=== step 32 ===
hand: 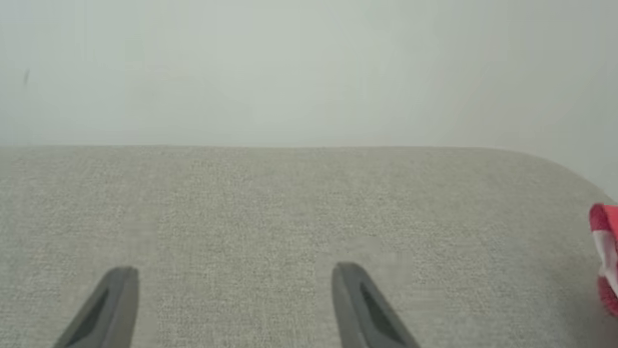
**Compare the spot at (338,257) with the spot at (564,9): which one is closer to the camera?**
The spot at (338,257) is closer.

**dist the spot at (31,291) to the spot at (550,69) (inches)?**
About 21.7 in, straight-line.

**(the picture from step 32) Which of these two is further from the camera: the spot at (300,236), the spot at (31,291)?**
The spot at (300,236) is the more distant one.

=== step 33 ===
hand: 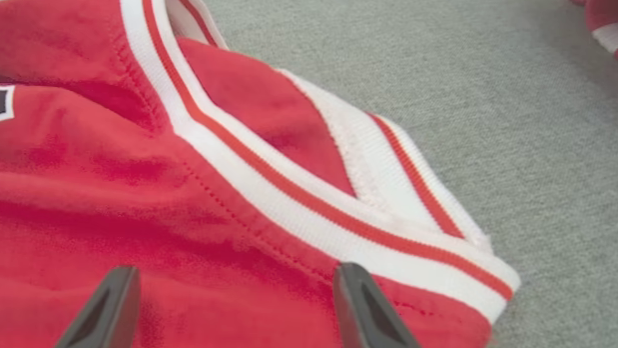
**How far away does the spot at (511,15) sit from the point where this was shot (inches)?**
Looks like 9.8 in.

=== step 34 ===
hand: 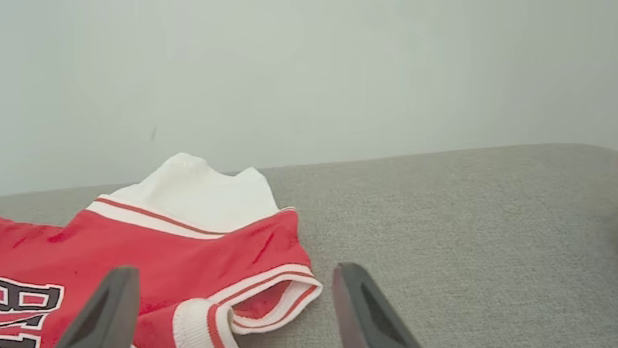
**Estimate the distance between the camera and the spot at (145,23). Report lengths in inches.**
The camera is 23.0 in from the spot at (145,23).

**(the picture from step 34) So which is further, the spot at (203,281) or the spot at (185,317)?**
The spot at (203,281), by depth.

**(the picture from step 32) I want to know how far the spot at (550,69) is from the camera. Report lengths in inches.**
22.4 in from the camera.

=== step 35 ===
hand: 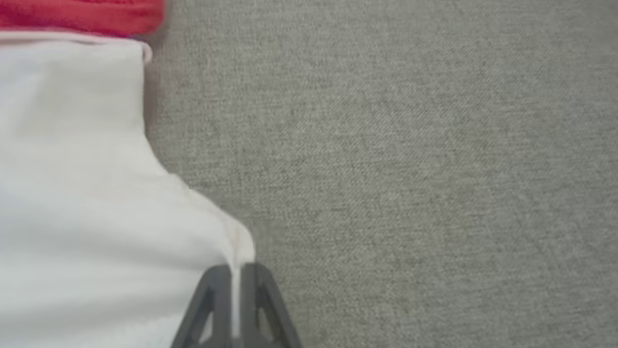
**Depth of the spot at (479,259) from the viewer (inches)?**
Somewhere near 5.0 in.

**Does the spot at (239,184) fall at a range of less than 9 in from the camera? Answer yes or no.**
Yes

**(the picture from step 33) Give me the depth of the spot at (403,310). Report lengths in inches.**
Maybe 4.6 in.

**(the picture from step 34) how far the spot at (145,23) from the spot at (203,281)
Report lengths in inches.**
I'd say 16.3 in.

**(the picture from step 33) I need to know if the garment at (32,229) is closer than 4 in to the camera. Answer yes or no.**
No

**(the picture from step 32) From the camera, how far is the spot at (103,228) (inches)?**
Close to 9.9 in.

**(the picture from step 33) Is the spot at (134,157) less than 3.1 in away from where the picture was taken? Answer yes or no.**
No

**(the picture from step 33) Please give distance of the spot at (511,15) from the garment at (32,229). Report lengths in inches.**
It comes to 8.9 in.

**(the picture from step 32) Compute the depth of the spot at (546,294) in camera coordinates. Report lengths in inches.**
About 10.0 in from the camera.

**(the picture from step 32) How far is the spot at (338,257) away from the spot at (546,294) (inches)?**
Somewhere around 4.2 in.

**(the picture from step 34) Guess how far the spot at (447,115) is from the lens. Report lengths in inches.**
Roughly 25.7 in from the viewpoint.

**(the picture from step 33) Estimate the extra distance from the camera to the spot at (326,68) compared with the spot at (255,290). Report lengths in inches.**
The gap is 3.6 in.

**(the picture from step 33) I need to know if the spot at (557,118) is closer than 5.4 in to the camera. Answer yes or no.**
No

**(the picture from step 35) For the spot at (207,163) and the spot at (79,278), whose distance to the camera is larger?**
It would be the spot at (207,163).

